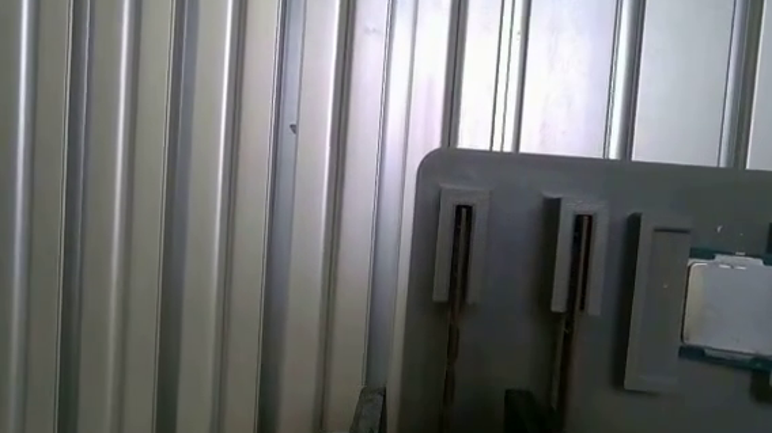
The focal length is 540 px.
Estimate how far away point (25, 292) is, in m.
0.20
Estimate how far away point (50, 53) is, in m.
0.20
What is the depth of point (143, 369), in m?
0.20
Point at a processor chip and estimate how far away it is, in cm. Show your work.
Position in the image: (741, 314)
Edges: (736, 365), (748, 255)
Apparent size = √((748 − 736)² + (365 − 255)²) = 111 px
True size ≈ 3.6 cm
Depth = focal length × true size ÷ apparent size = 540 × 3.6 ÷ 111 = 17.5 cm
